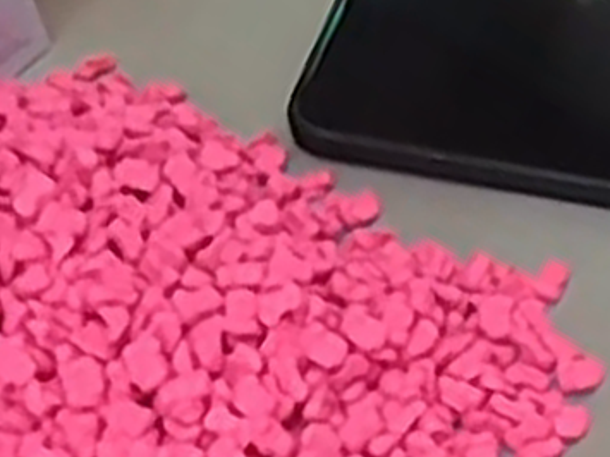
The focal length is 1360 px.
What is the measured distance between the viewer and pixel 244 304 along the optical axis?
0.336 meters

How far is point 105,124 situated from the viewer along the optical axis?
39.0 centimetres

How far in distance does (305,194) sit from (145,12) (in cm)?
9.9

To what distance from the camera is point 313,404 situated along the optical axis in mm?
328

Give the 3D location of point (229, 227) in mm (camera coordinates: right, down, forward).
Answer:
(-19, 0, 357)

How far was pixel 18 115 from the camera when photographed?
39.0 centimetres

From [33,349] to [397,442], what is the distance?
0.289 ft

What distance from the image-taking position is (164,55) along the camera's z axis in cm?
44.1

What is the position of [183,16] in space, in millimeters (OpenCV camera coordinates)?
(-39, -68, 448)

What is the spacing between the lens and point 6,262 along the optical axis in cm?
34.9

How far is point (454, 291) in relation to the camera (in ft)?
1.169

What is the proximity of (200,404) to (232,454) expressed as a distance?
0.014m

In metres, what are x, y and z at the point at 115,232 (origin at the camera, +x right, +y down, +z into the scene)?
(-0.047, 0.001, 0.353)

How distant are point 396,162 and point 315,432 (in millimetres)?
99

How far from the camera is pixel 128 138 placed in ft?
1.241

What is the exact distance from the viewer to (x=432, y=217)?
38.5 cm

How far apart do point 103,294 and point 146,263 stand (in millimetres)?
14
